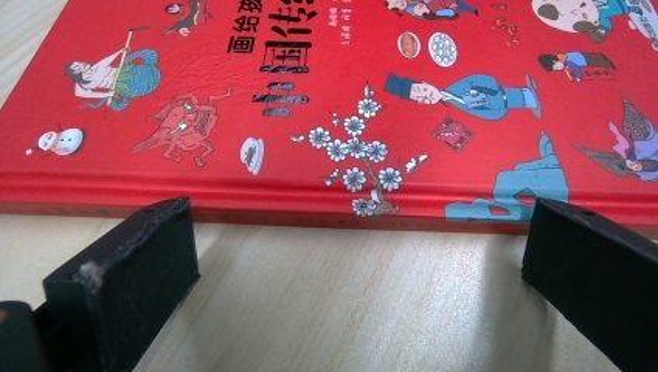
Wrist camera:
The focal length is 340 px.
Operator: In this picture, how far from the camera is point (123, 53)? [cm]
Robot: 11.0
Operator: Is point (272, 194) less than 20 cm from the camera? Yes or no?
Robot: yes
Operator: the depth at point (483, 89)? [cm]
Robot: 11.3
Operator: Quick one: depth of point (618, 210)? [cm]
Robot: 8.8
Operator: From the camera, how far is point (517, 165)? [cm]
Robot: 10.0
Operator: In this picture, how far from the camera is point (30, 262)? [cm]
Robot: 9.7
